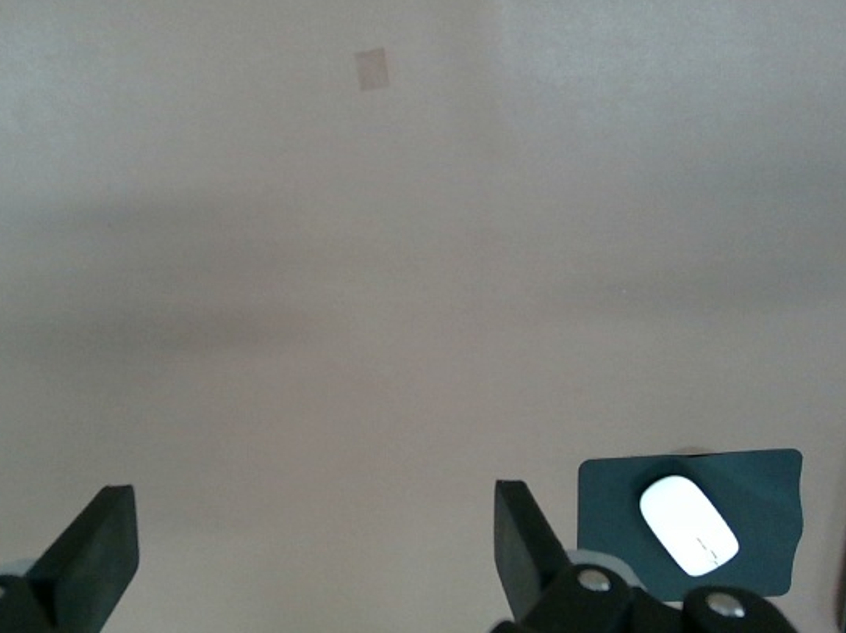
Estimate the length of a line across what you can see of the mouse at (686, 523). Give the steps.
True size ≈ 5.8 cm
Edges: (660, 543), (712, 505)
Apparent size = √((712 − 660)² + (543 − 505)²) = 64 px
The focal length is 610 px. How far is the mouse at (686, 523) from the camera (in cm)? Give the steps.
Depth = focal length × true size ÷ apparent size = 610 × 5.8 ÷ 64 = 55.3 cm
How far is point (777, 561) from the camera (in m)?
0.58
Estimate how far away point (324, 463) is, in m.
0.56
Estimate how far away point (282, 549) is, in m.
0.58
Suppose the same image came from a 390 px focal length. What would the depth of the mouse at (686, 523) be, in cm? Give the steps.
Depth = focal length × true size ÷ apparent size = 390 × 5.8 ÷ 64 = 35.3 cm
